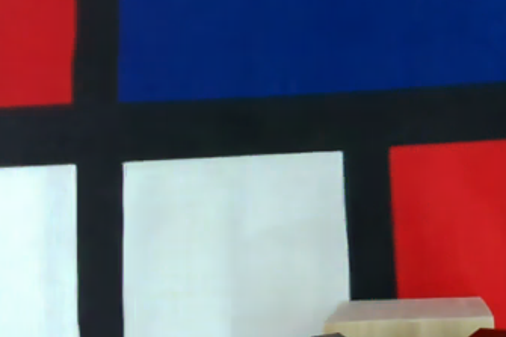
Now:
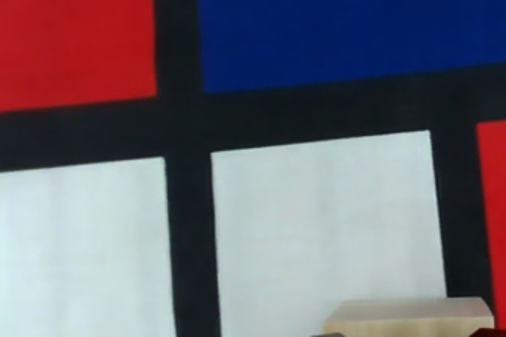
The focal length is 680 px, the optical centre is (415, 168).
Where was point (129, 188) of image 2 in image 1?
[38, 194]
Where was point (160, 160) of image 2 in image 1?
[72, 168]
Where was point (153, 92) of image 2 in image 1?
[68, 99]
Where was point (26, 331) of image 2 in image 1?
out of view
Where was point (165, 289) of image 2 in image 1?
[70, 296]
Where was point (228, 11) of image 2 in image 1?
[149, 20]
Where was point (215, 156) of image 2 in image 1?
[127, 166]
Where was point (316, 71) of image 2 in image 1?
[233, 86]
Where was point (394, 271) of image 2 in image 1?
[300, 289]
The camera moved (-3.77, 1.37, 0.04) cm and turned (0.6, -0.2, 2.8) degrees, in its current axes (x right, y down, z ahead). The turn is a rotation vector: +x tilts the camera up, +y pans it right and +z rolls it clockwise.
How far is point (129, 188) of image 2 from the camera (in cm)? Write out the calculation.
Same point in image 1: (38, 194)
Lens distortion: small
With the camera's turn undone = (38, 194) rotated by (-0.6, 0.2, -2.8) degrees = (43, 219)
Shift in x = 43 − 129 = -86 px
Pixels from centre = 43 − 415 = -372 px
Depth = (focal length × move right − pixels from centre × move ahead) / shift = (680 × (-3.77) − (-372) × 0.04) / (-86) = (-2563.6 − (-14.88)) / (-86) = -2548.72 / (-86) = 29.6 cm
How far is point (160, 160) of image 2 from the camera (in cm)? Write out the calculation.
Same point in image 1: (72, 168)
Lens distortion: small
With the camera's turn undone = (72, 168) rotated by (-0.6, 0.2, -2.8) degrees = (75, 192)
Shift in x = 75 − 160 = -85 px
Pixels from centre = 75 − 415 = -340 px
Depth = (focal length × move right − pixels from centre × move ahead) / shift = (680 × (-3.77) − (-340) × 0.04) / (-85) = (-2563.6 − (-13.6)) / (-85) = -2550 / (-85) = 30.0 cm
